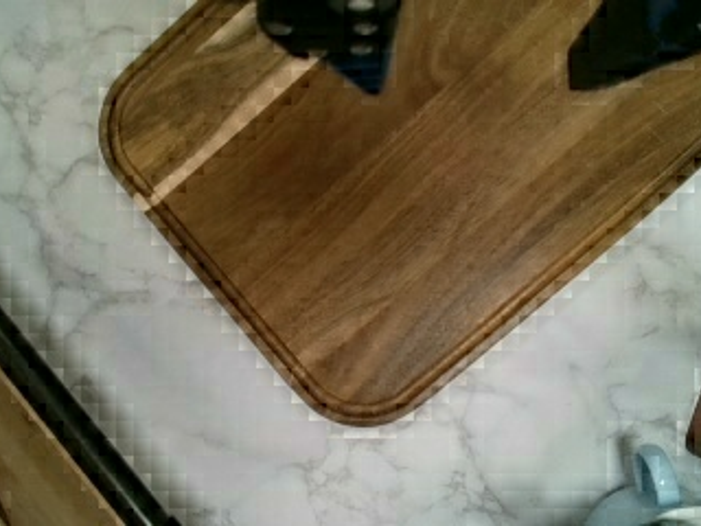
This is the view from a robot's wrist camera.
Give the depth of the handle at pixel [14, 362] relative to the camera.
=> 393 mm.
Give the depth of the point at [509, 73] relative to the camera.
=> 451 mm.
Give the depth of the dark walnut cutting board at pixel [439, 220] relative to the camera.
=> 450 mm.
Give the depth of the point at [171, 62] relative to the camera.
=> 474 mm.
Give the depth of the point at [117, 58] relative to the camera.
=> 485 mm.
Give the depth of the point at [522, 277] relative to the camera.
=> 443 mm.
